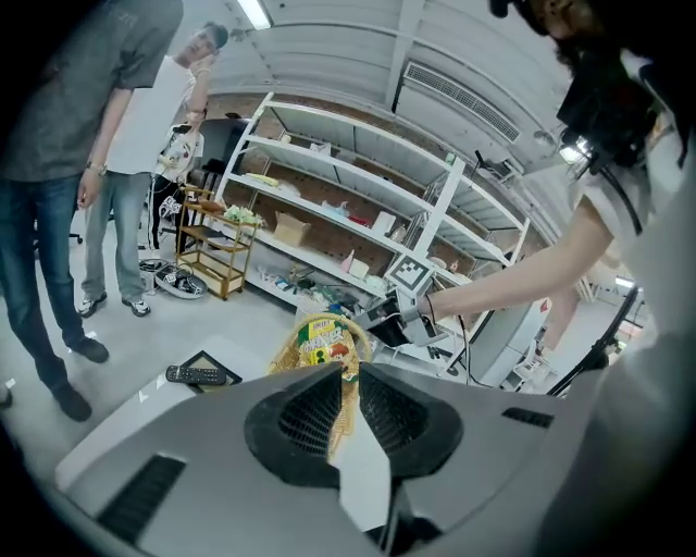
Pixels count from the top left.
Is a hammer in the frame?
no
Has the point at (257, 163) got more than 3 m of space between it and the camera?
no
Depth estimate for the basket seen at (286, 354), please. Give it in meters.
0.29 m
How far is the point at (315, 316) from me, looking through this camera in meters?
0.26 m
